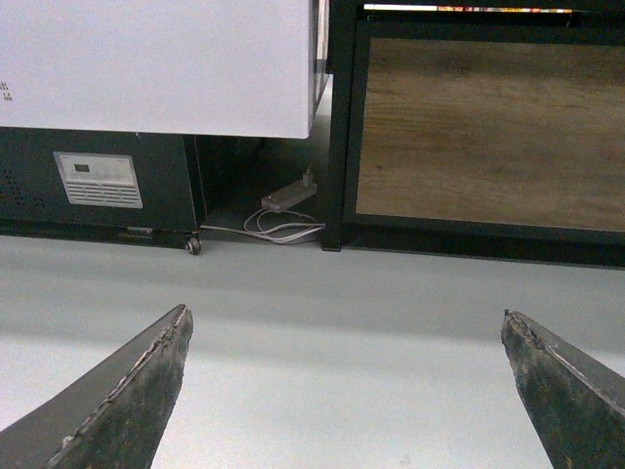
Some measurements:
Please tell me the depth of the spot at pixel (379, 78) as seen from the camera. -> 83.9 cm.
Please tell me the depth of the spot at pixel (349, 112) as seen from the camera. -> 87.3 cm.
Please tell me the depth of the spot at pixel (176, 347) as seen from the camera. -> 8.9 cm.
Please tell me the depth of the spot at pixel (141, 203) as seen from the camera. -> 100.6 cm.
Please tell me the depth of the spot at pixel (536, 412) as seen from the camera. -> 8.7 cm.
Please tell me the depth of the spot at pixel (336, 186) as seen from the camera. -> 96.9 cm.
